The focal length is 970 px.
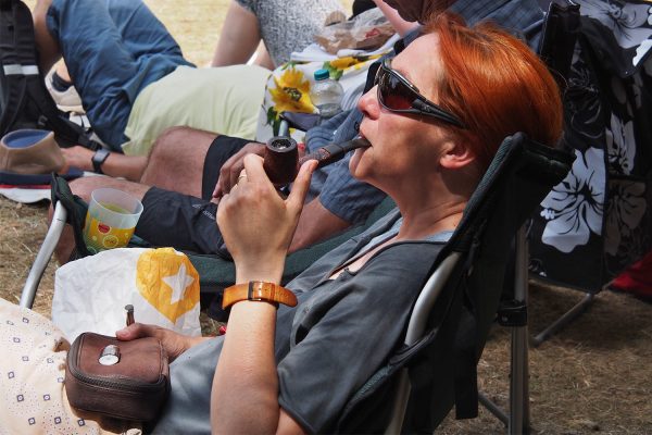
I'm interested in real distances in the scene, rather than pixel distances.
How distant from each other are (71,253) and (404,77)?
1754 mm

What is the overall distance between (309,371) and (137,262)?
1.07m

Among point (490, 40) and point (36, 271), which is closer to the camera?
point (490, 40)

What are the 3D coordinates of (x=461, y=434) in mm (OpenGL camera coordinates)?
(450, -722, -3236)

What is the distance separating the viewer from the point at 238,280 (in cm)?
190

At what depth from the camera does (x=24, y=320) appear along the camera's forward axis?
2.28m

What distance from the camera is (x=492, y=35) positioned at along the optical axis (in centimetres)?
204

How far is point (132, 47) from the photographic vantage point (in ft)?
16.2

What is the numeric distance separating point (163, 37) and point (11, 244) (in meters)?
1.38

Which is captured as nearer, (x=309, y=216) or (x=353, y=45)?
(x=309, y=216)

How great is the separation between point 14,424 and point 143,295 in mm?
677

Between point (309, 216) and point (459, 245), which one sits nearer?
point (459, 245)

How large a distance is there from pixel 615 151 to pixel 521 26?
73 centimetres

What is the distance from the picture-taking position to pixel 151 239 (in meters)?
3.33

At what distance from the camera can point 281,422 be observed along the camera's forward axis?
1787 mm

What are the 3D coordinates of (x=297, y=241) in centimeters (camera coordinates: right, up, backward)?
(-9, -8, -307)

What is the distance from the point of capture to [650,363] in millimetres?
3748

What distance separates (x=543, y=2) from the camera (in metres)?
2.99

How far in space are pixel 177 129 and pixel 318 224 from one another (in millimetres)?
1234

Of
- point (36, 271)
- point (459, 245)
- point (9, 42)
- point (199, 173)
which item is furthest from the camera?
point (9, 42)

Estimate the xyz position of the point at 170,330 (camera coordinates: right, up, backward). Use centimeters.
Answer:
(-40, -29, -249)

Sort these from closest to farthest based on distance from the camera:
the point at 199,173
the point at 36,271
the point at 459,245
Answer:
the point at 459,245 < the point at 36,271 < the point at 199,173

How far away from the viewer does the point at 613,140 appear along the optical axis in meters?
3.36
